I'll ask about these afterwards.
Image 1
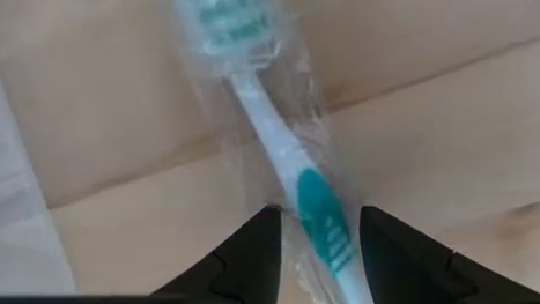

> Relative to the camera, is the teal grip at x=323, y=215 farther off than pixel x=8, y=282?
No
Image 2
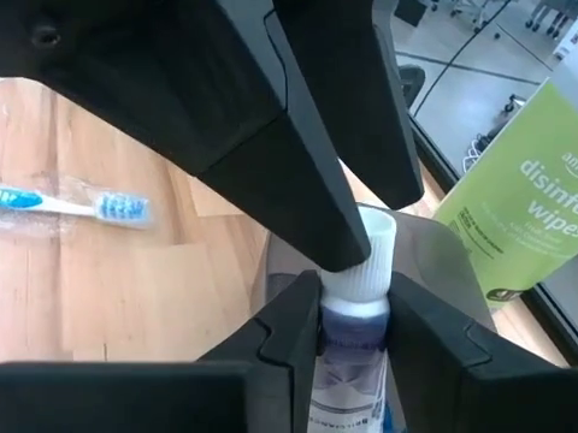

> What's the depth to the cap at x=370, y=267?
Approximately 8.7cm
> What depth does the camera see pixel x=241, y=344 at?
Approximately 6.6cm
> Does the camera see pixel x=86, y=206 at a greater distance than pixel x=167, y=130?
Yes
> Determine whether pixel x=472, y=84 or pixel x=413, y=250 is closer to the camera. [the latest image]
Pixel x=413, y=250
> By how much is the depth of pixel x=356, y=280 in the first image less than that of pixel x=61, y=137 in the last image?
20.7cm
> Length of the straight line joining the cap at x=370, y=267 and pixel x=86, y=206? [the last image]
Approximately 25.8cm
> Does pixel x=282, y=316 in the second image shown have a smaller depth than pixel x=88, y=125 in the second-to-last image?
Yes
